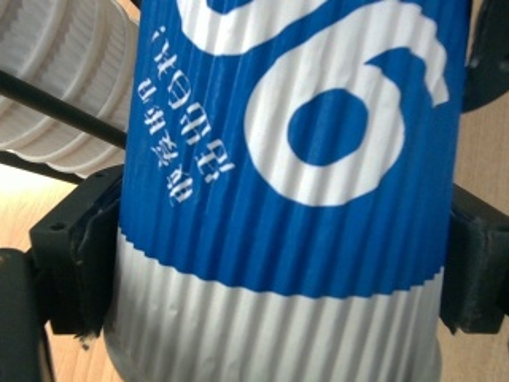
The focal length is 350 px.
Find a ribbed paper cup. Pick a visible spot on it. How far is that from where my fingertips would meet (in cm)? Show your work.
Where the fingertips would meet: at (272, 197), depth ≈ 11.2 cm
Ribbed paper cup: at (296, 104), depth ≈ 5.2 cm
Forward = object depth − fingertip depth = 5.2 − 11.2 = -6.0 cm
Right of the fingertips ≈ -0.2 cm
Down from the fingertips ≈ -1.5 cm
Straight-line distance = √(forward² + right² + down²) = √((-6.0)² + (-0.2)² + (-1.5)²) = 6.2 cm
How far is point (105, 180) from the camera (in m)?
0.09
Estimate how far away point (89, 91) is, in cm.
12.4
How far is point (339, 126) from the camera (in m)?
0.05
